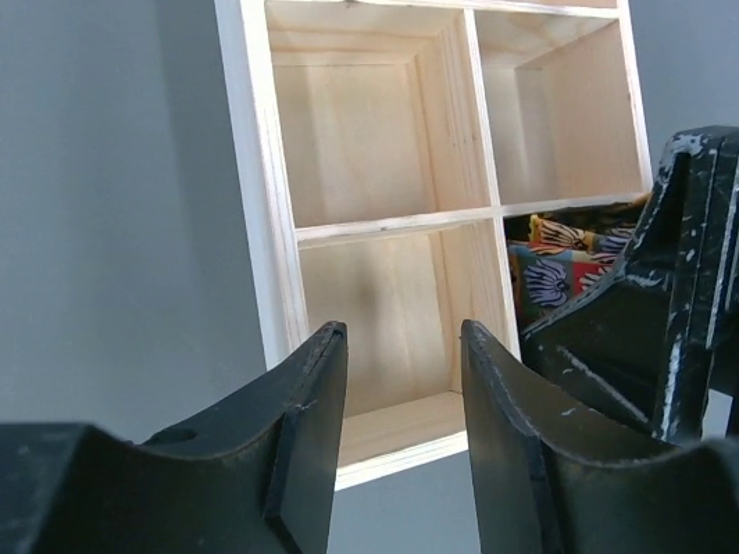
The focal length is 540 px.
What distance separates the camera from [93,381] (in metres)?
0.192

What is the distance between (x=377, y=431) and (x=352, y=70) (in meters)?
0.144

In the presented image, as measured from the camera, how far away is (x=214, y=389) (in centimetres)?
20.6

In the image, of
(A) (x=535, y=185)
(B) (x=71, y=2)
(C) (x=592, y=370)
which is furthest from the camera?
(A) (x=535, y=185)

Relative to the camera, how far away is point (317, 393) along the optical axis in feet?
0.340

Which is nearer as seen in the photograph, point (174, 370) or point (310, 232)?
point (310, 232)

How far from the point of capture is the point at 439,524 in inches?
9.36

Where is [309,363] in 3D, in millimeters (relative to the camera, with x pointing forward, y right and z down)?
(113, -12, 18)

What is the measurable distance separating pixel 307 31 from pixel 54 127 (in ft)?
0.302

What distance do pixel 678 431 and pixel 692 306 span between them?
1.42 inches

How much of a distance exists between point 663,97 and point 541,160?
9.7 centimetres

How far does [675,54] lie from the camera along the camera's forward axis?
0.963 ft

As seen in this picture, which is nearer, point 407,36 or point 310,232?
point 310,232

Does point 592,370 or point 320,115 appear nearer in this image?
point 592,370

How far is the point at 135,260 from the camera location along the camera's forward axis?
0.196 m

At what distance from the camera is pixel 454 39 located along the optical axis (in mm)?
191

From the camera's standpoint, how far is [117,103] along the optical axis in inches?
7.66

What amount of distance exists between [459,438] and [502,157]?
13.1 centimetres

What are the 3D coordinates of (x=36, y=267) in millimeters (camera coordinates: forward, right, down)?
(186, -111, -3)

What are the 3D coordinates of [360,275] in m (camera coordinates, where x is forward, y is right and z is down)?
(0.225, -0.004, -0.001)

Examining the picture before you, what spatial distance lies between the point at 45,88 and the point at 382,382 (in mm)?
163

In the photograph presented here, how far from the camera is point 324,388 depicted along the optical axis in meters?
0.111

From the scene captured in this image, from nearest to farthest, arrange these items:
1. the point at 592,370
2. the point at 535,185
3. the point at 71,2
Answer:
the point at 592,370
the point at 71,2
the point at 535,185
